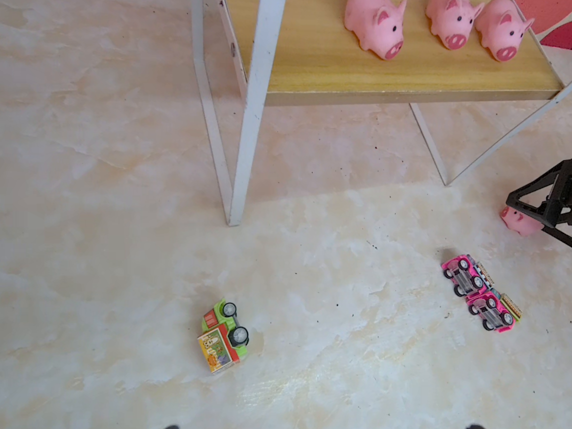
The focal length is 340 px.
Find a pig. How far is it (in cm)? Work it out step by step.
Position in the image: (374, 19)
Edges: (346, 6), (402, 33)
Apparent size = √((402 − 346)² + (33 − 6)²) = 62 px
Physical size ≈ 4.2 cm
Distance from the camera = focal length × physical size / apparent size = 340 × 4.2 / 62 = 23.0 cm
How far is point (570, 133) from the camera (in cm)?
58.2
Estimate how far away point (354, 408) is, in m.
0.306
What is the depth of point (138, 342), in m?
0.273
